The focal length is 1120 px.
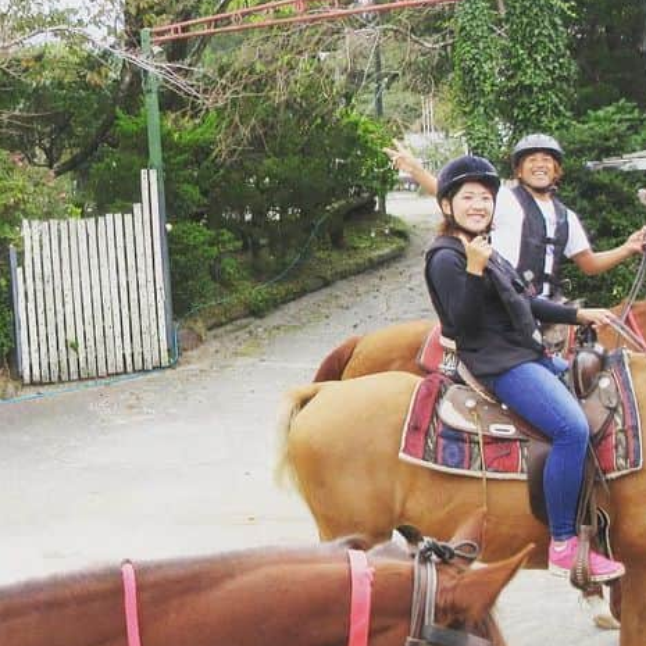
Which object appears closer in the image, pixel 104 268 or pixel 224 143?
pixel 104 268

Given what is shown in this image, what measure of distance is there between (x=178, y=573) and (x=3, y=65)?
14.8m

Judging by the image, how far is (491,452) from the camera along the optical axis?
5021mm

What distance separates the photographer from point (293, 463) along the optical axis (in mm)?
5461

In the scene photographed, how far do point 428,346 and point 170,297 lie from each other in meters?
9.13

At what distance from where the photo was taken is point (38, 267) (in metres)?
14.1

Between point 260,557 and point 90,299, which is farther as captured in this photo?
point 90,299

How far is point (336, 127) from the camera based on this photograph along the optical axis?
64.2ft

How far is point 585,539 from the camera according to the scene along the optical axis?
15.5 feet

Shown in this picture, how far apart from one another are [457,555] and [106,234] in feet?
41.5

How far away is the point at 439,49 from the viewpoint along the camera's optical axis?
17509 millimetres

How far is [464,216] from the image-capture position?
4781 mm

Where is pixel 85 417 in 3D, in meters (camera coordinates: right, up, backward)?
(-2.68, -1.06, -12.49)

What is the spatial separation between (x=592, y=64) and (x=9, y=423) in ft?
40.0

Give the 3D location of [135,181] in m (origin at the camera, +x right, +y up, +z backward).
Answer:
(-2.89, 2.19, -16.99)

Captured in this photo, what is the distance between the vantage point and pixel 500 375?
4898 millimetres

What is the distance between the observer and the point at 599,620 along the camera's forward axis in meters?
6.33

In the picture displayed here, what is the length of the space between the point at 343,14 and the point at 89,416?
5.81m

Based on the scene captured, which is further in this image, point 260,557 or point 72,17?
point 72,17

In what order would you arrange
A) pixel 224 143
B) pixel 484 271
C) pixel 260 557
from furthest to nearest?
1. pixel 224 143
2. pixel 484 271
3. pixel 260 557

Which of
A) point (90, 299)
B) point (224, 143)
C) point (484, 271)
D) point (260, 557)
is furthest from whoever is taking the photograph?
point (224, 143)

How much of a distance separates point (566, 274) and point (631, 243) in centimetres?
891

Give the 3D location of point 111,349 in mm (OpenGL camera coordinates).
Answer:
(-2770, -342, -14511)
